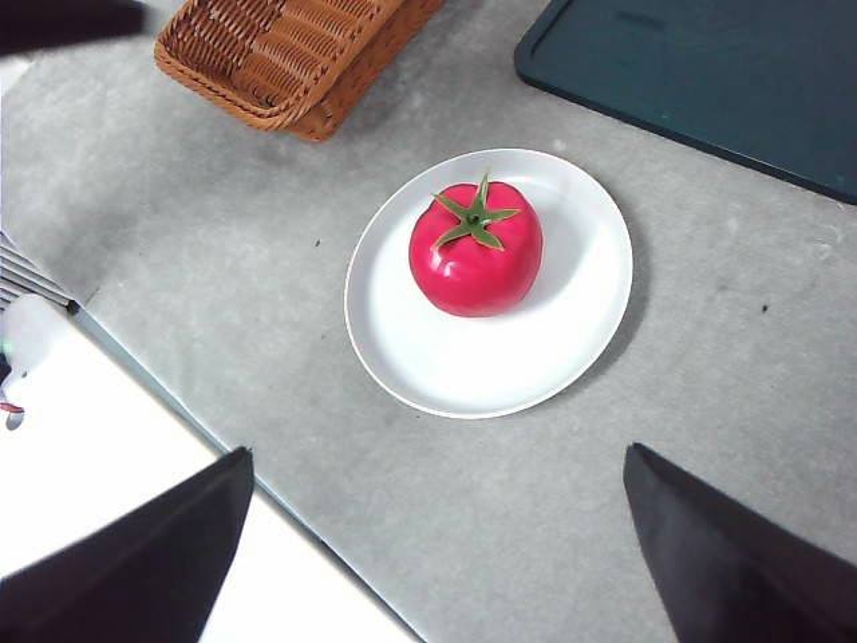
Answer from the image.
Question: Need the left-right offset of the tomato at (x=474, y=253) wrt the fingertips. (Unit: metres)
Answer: 0.019 m to the right, more or less.

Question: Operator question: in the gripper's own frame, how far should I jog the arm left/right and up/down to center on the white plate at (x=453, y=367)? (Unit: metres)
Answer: Shift 0.009 m to the right and 0.093 m down.

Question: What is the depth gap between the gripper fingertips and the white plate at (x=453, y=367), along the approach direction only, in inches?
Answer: 9.3 in from the fingertips.

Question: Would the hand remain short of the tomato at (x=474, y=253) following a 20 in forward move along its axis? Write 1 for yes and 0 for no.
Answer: 0

